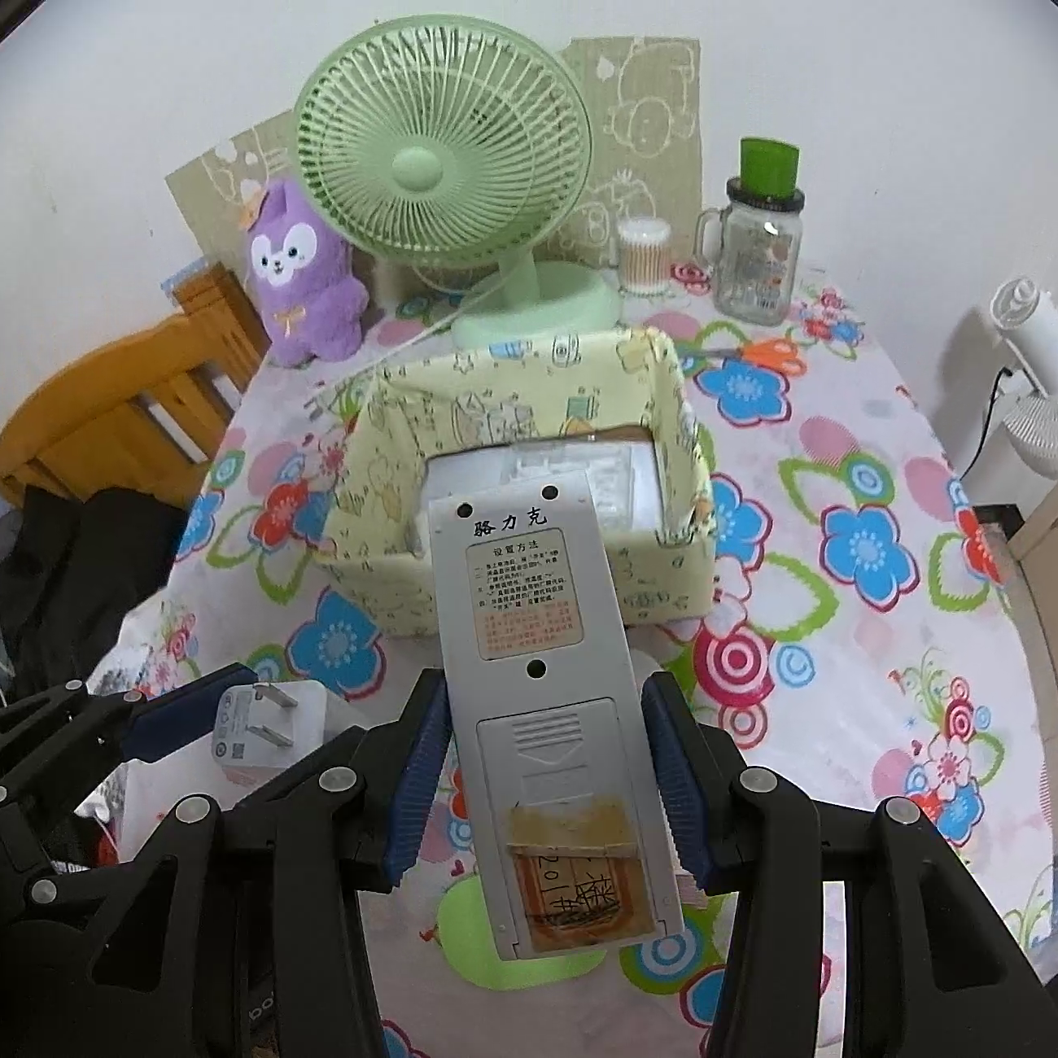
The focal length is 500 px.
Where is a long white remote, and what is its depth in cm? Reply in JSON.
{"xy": [567, 817], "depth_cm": 10.1}
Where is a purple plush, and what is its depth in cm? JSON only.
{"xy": [309, 295], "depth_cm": 42.9}
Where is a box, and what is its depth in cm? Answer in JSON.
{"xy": [613, 380], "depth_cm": 31.5}
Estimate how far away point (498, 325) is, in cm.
44.5
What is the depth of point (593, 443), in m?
0.363
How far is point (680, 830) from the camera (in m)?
0.080
